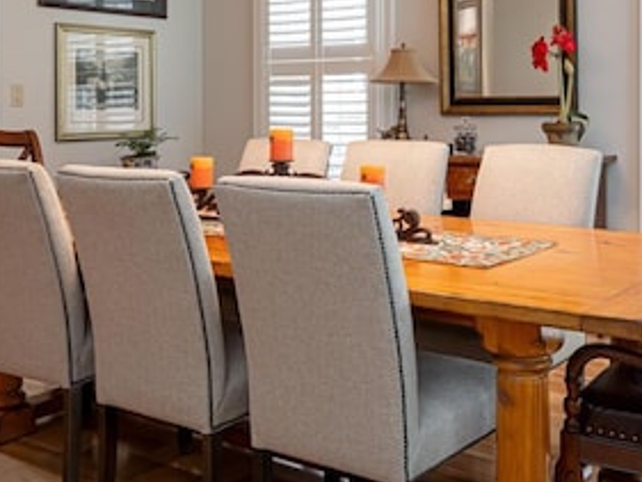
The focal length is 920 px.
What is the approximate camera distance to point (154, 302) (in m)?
2.31

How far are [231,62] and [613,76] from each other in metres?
2.42

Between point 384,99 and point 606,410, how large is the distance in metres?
3.25

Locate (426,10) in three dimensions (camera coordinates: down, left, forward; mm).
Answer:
(-1241, -565, 4845)

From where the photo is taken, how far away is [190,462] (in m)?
3.02

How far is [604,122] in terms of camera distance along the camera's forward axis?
4.38 m

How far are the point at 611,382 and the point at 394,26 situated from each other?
10.5 ft

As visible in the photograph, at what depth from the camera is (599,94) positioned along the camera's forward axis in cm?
437

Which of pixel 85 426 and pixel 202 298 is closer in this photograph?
pixel 202 298

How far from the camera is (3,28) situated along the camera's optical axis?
15.4ft

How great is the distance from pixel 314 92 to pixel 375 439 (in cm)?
357

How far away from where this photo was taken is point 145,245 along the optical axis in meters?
2.24

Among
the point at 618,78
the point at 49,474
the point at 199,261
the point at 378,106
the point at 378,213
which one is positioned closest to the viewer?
the point at 378,213

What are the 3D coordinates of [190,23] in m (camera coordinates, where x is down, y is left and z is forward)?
(-1.38, 0.83, 5.74)

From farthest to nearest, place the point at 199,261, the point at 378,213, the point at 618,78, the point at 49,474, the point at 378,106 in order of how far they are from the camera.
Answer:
the point at 378,106
the point at 618,78
the point at 49,474
the point at 199,261
the point at 378,213

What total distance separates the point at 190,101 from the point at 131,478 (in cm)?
336

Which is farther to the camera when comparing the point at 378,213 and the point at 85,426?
the point at 85,426

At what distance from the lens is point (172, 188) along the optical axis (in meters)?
2.14

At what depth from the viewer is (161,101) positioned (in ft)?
18.4

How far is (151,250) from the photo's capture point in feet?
7.35

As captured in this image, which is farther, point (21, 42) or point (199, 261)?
point (21, 42)

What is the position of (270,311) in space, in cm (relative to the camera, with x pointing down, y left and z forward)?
(15, 11, 207)

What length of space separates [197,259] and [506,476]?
85 cm
